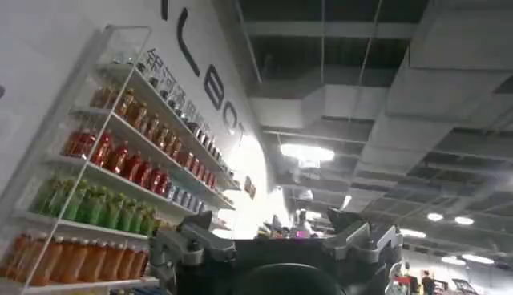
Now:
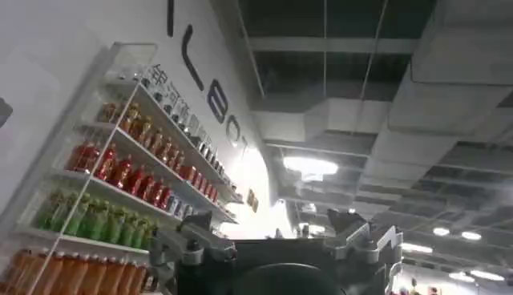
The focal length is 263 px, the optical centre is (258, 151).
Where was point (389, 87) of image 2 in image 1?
[387, 73]
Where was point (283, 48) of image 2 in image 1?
[280, 33]
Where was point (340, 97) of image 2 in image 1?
[337, 83]
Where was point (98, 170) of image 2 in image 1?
[95, 156]
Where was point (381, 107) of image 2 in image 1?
[379, 93]
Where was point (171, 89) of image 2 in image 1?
[167, 74]
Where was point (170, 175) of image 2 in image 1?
[167, 162]
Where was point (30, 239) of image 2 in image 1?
[29, 224]
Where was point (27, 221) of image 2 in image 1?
[25, 206]
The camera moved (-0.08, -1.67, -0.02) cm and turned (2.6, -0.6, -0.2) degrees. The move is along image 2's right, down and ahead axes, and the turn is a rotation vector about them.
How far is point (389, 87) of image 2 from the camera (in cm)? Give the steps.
Match in image 1: (387, 73)
Lens distortion: small
With the camera's turn undone = (387, 73) rotated by (-2.6, 0.6, 0.2) degrees = (389, 86)
Parallax in y = 86 − 87 = -1 px, too small to triangulate
Depth ≈ 426.9 cm
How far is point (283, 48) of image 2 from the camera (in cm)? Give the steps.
Match in image 1: (280, 33)
Lens distortion: small
With the camera's turn undone = (280, 33) rotated by (-2.6, 0.6, 0.2) degrees = (283, 47)
Parallax in y = 47 − 48 = -1 px, too small to triangulate
Depth ≈ 377.8 cm
